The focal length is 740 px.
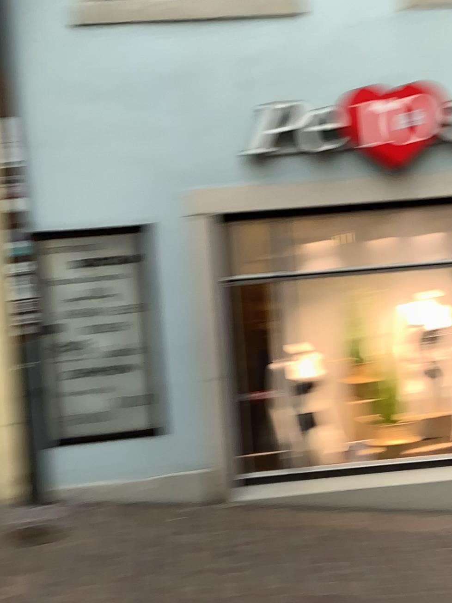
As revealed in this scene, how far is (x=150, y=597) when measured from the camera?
11.1 ft

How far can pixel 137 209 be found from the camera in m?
4.65

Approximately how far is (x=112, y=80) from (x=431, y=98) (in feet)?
6.53

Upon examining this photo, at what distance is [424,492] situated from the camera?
15.7ft

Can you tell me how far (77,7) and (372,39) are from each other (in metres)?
1.84

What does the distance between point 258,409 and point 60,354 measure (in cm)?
130

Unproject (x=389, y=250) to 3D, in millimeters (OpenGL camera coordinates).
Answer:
(1077, 336, -4832)

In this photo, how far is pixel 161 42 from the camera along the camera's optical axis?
4.61m

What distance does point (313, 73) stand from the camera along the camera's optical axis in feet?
15.2

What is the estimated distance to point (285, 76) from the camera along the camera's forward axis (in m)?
4.62

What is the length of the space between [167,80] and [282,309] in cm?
164

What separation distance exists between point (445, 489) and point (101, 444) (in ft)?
7.35

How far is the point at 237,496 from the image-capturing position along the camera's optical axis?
471 cm

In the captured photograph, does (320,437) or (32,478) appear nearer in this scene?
(32,478)

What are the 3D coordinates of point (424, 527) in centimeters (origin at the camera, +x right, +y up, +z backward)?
(117, -133, -435)

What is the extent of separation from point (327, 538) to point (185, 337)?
1.49 m

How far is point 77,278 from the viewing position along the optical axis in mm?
4650

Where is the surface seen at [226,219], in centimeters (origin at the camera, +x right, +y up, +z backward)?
(1, 52, -471)

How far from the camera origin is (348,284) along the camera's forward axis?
490cm
